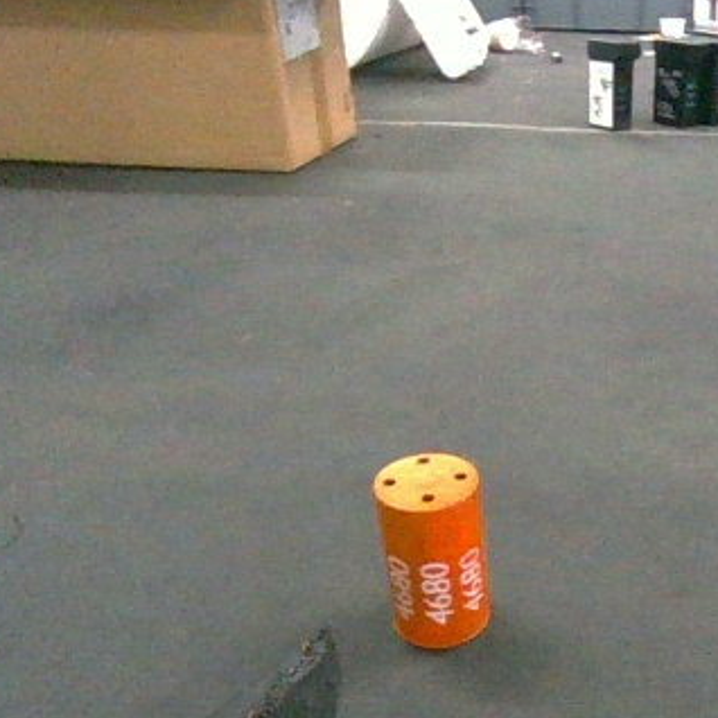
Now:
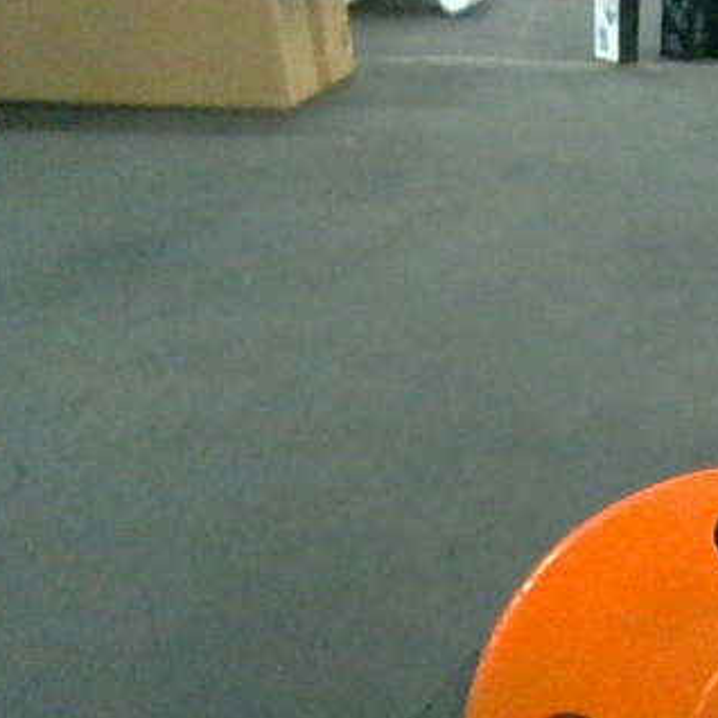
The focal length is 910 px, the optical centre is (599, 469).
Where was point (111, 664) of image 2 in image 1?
out of view
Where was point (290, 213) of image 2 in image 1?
[289, 272]
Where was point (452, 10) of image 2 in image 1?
[452, 76]
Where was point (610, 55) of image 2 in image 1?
[604, 121]
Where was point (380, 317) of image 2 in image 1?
[376, 375]
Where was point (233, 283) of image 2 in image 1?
[233, 340]
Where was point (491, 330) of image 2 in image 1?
[485, 389]
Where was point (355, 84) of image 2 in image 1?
[357, 147]
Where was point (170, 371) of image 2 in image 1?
[169, 427]
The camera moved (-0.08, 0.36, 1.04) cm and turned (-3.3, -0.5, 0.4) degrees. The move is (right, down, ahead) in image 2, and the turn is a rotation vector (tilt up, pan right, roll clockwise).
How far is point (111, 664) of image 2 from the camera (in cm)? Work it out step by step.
Same point in image 1: out of view, so can't triangulate
Depth by eye ≈ 37.6 cm
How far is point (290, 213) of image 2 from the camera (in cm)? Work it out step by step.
Same point in image 1: (289, 272)
Lens distortion: small
Corrected for the turn = (289, 272) rotated by (3.3, 0.5, -0.4) degrees = (292, 219)
Shift in y = 219 - 213 = 6 px, too small to triangulate
Depth by eye ≈ 84.6 cm
